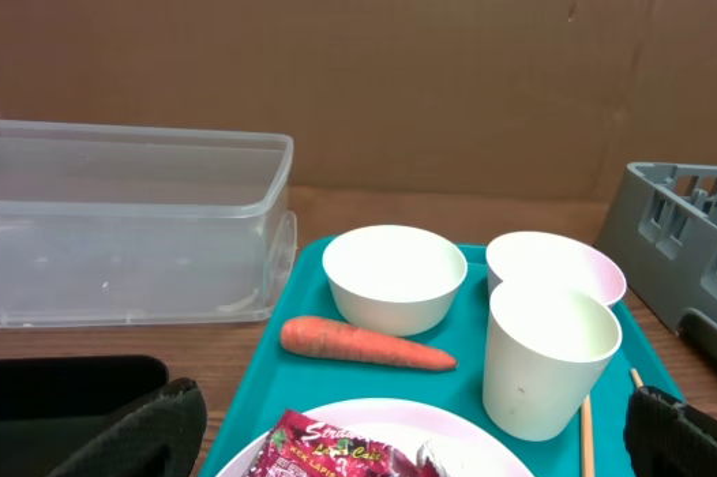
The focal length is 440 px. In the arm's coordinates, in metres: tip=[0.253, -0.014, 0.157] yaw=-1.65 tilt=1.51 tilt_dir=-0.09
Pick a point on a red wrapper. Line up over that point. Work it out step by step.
Red wrapper: at (314, 457)
Where the gripper would land: below the picture
Error right in the picture ≈ -0.039 m
Error up in the picture ≈ 0.081 m
Picture right, in the arm's axes = (cos(yaw), sin(yaw)) = (cos(-1.65), sin(-1.65)) = (-0.079, -0.997)
Picture up, in the arm's axes = (-sin(yaw), cos(yaw)) = (0.997, -0.079)
Move = error right * picture right + error up * picture up = -0.039 * (-0.079, -0.997) + 0.081 * (0.997, -0.079) = (0.084, 0.032) m
New position = tip + move = (0.253, -0.014) + (0.084, 0.032) = (0.337, 0.018) m
Length of the move = sqrt(0.084^2 + 0.032^2) = 0.090 m
Lined up before the move (within 0.02 m)? 0.090 >= 0.02, so no
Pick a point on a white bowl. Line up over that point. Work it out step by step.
White bowl: at (395, 267)
Where the gripper would land: below the picture
Error right in the picture ≈ -0.003 m
Error up in the picture ≈ 0.288 m
Picture right, in the arm's axes = (cos(yaw), sin(yaw)) = (cos(-1.65), sin(-1.65)) = (-0.079, -0.997)
Picture up, in the arm's axes = (-sin(yaw), cos(yaw)) = (0.997, -0.079)
Move = error right * picture right + error up * picture up = -0.003 * (-0.079, -0.997) + 0.288 * (0.997, -0.079) = (0.287, -0.020) m
New position = tip + move = (0.253, -0.014) + (0.287, -0.020) = (0.540, -0.034) m
Length of the move = sqrt(0.287^2 + (-0.020)^2) = 0.288 m
Lined up before the move (within 0.02 m)? 0.288 >= 0.02, so no
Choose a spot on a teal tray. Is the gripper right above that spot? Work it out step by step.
Teal tray: at (289, 382)
Where the gripper would land: below the picture
Error right in the picture ≈ -0.070 m
Error up in the picture ≈ 0.155 m
Picture right, in the arm's axes = (cos(yaw), sin(yaw)) = (cos(-1.65), sin(-1.65)) = (-0.079, -0.997)
Picture up, in the arm's axes = (-sin(yaw), cos(yaw)) = (0.997, -0.079)
Move = error right * picture right + error up * picture up = -0.070 * (-0.079, -0.997) + 0.155 * (0.997, -0.079) = (0.160, 0.058) m
New position = tip + move = (0.253, -0.014) + (0.160, 0.058) = (0.413, 0.044) m
Length of the move = sqrt(0.160^2 + 0.058^2) = 0.170 m
Lined up (within 0.02 m)? 0.170 >= 0.02, so no
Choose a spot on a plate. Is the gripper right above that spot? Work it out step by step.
Plate: at (402, 423)
Where the gripper would land: below the picture
Error right in the picture ≈ 0.008 m
Error up in the picture ≈ 0.114 m
Picture right, in the arm's axes = (cos(yaw), sin(yaw)) = (cos(-1.65), sin(-1.65)) = (-0.079, -0.997)
Picture up, in the arm's axes = (-sin(yaw), cos(yaw)) = (0.997, -0.079)
Move = error right * picture right + error up * picture up = 0.008 * (-0.079, -0.997) + 0.114 * (0.997, -0.079) = (0.113, -0.017) m
New position = tip + move = (0.253, -0.014) + (0.113, -0.017) = (0.366, -0.031) m
Length of the move = sqrt(0.113^2 + (-0.017)^2) = 0.114 m
Lined up (within 0.02 m)? 0.114 >= 0.02, so no
